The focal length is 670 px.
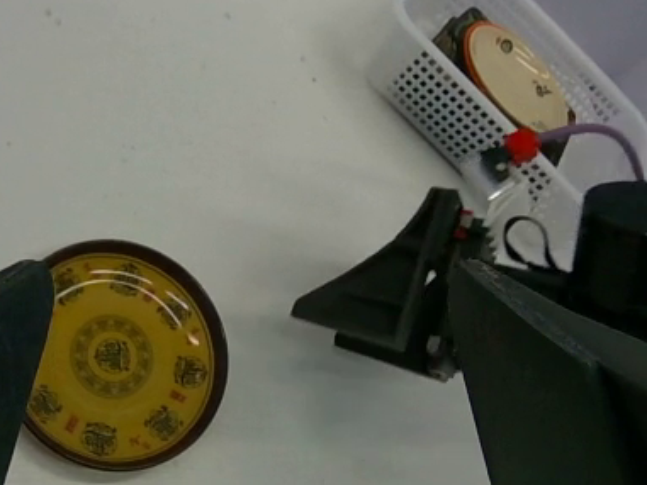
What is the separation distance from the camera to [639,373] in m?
0.086

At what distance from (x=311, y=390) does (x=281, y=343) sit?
1.62 inches

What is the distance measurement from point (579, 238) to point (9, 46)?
41.4cm

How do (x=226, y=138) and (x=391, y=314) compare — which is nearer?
(x=391, y=314)

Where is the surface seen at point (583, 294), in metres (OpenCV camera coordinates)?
(0.134, 0.026, 0.356)

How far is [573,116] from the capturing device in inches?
32.39

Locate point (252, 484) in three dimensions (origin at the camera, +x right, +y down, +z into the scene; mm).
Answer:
(-47, 158, 439)

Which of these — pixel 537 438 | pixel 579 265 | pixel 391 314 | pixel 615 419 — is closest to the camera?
pixel 615 419

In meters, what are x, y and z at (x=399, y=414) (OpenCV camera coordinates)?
(0.059, 0.135, 0.537)

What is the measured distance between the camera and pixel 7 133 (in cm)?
44.3

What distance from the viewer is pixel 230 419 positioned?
450 mm

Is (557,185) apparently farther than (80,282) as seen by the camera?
Yes

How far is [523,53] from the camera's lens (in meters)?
0.770

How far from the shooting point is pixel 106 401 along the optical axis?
40.4 cm

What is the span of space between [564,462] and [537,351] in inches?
0.64

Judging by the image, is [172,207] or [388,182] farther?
[388,182]

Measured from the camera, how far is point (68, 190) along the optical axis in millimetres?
451

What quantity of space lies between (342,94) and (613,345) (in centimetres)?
60.2

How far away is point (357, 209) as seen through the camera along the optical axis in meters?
0.613

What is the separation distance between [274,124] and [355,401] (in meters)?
0.252

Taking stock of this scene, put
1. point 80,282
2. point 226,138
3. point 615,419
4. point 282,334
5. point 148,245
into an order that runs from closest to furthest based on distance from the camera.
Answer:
point 615,419 < point 80,282 < point 148,245 < point 282,334 < point 226,138

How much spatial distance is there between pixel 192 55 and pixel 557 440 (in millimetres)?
540

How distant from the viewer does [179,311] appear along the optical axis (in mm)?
455
